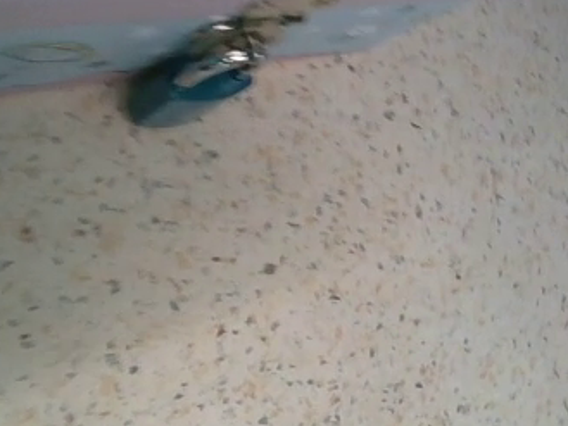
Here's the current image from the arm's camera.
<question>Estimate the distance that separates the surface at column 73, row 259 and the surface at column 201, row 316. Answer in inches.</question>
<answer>About 1.5in</answer>
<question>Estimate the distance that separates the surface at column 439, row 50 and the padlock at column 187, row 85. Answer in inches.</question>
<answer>About 4.9in</answer>
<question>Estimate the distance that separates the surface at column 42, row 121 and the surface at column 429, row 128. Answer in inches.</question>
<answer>About 5.2in</answer>
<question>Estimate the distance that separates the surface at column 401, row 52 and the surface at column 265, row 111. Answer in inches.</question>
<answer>About 2.5in</answer>
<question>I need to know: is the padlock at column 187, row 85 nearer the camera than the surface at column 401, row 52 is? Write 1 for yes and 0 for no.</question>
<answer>1</answer>
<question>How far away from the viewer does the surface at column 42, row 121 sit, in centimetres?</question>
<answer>About 16.4cm</answer>
